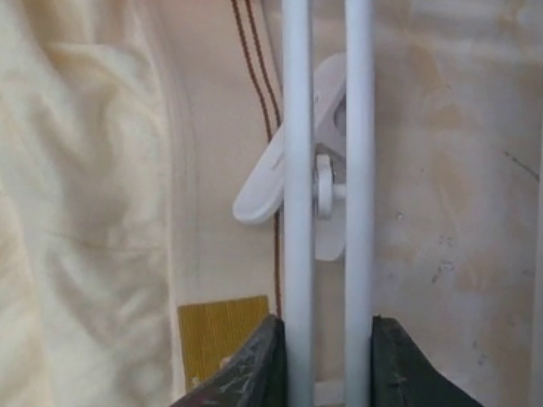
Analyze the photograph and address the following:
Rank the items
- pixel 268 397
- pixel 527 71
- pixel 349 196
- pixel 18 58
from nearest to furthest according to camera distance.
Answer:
pixel 268 397 → pixel 349 196 → pixel 18 58 → pixel 527 71

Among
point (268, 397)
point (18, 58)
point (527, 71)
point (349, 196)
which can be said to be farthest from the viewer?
point (527, 71)

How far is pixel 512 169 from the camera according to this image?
17.9 centimetres

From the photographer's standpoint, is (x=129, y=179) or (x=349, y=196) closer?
(x=349, y=196)

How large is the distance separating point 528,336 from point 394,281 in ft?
0.139

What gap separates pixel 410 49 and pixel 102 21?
0.270 ft

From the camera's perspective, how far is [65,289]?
15.8 centimetres

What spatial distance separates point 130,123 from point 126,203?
2.0cm

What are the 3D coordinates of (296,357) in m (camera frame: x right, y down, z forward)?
(0.005, 0.031, 0.126)

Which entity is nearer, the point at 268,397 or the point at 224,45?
the point at 268,397

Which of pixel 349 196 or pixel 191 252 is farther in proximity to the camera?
pixel 191 252

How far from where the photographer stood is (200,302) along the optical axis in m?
0.168

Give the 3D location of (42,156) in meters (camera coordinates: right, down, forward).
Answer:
(-0.053, -0.011, 0.158)

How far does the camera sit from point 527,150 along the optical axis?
0.179 metres

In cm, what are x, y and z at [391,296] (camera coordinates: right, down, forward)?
(3.4, 2.6, 17.5)

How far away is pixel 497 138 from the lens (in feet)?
0.589

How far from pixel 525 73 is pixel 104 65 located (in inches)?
4.56

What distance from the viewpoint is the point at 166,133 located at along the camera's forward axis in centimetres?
16.4

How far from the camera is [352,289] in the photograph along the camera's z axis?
12.7cm

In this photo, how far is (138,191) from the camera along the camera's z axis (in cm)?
16.4

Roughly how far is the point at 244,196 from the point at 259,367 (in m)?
0.063

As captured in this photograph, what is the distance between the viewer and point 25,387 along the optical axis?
169mm
